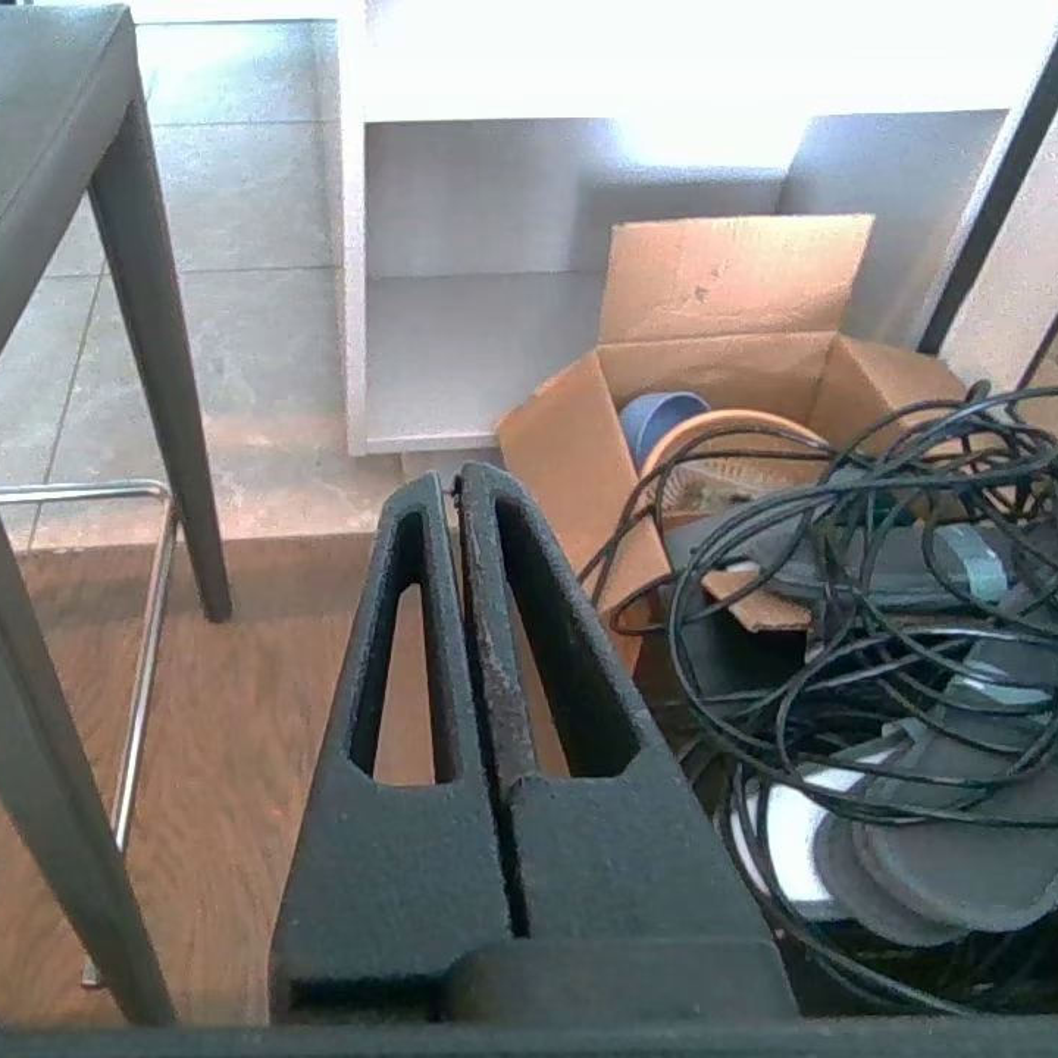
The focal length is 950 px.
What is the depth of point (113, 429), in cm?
118.3
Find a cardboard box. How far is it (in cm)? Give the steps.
Location: (725, 288)
Edges: (500, 441), (851, 283)
Size in the image = sqrt((851 - 500)^2 + (441 - 283)^2) = 385 px
True size: about 36.0 cm
Distance from the camera = focal length * true size / size in the image = 950 * 36.0 / 385 = 88.8 cm
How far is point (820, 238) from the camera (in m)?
0.850
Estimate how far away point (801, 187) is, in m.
1.138
